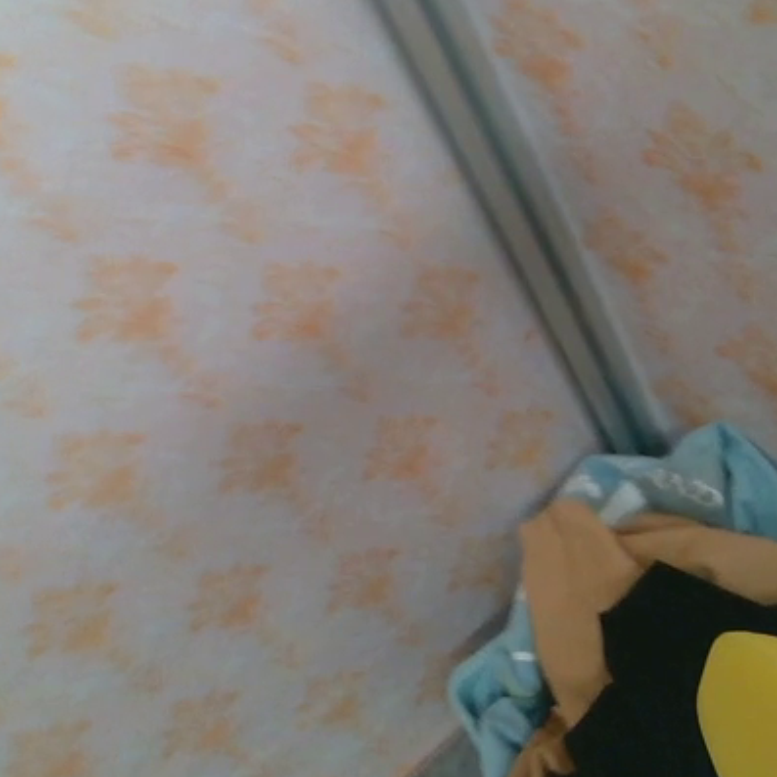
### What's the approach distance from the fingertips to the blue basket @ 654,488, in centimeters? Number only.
32.4

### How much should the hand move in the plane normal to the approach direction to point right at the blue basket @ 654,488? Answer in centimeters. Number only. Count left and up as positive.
-20.8, -19.1

